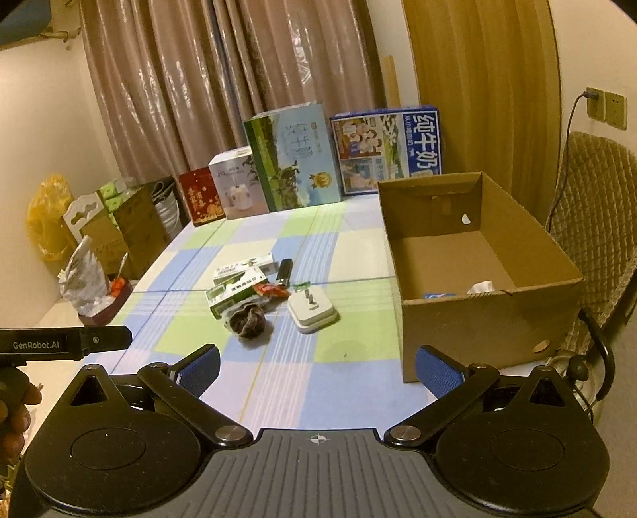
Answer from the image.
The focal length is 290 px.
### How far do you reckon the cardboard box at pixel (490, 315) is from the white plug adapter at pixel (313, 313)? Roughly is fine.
25 centimeters

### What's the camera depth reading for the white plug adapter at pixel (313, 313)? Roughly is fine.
43 centimeters

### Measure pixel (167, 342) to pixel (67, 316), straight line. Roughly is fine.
125 centimeters

